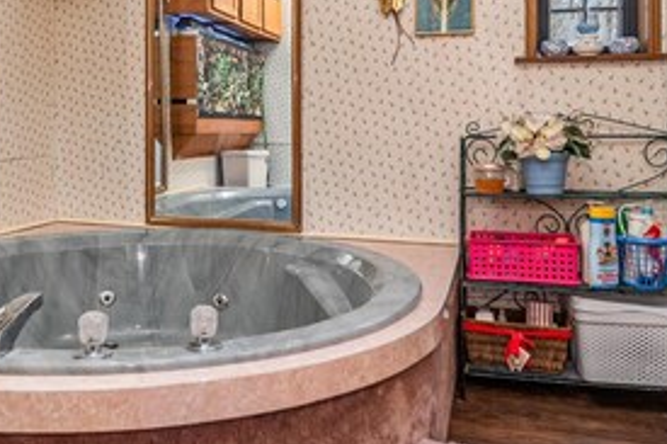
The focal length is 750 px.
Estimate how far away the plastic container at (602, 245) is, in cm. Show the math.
Edges: (599, 203), (602, 289)
Actual size ≈ 29.8 cm
Apparent size = sqrt((602 - 599)^2 + (289 - 203)^2) = 86 px
Depth = focal length * actual size / apparent size = 750 * 29.8 / 86 = 259.9 cm
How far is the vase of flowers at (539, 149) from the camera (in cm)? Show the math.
Edges: (497, 152), (592, 152)
Actual size ≈ 33.3 cm
Apparent size = 592 - 497 = 95 px
Depth = focal length * actual size / apparent size = 750 * 33.3 / 95 = 262.9 cm
